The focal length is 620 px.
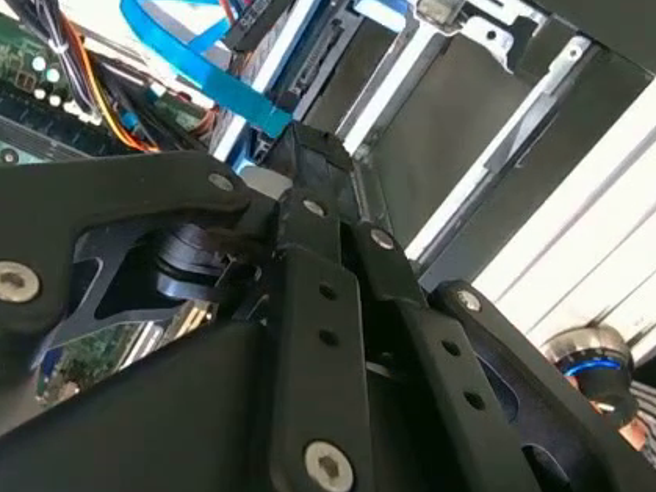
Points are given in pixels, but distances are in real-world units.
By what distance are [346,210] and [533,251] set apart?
34.6 cm

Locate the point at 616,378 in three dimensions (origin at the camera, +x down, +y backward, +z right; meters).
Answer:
(0.094, -0.475, 0.206)

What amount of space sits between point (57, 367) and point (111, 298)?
1.322 feet

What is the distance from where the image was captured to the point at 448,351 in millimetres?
104

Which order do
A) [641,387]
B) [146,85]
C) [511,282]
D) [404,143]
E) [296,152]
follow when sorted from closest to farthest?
[296,152] < [146,85] < [404,143] < [511,282] < [641,387]

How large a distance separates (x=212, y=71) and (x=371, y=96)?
6.8 cm

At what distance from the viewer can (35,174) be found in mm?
88

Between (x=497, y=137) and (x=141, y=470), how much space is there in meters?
0.180

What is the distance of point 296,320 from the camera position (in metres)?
0.086

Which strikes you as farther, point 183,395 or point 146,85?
point 146,85

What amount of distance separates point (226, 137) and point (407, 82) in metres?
0.174

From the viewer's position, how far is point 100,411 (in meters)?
0.068

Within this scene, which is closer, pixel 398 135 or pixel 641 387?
pixel 398 135

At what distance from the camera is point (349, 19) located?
202 millimetres

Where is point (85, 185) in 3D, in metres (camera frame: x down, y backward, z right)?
(-0.009, -0.093, -0.038)

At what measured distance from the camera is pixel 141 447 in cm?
6.7

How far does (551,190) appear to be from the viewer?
21.9 centimetres

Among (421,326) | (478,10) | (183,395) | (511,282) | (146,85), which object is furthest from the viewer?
(511,282)

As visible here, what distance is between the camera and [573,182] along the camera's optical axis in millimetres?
425

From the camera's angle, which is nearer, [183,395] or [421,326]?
[183,395]

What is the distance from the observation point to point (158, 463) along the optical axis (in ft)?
0.217

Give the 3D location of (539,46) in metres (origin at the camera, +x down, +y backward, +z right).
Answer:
(-0.063, -0.196, 0.066)
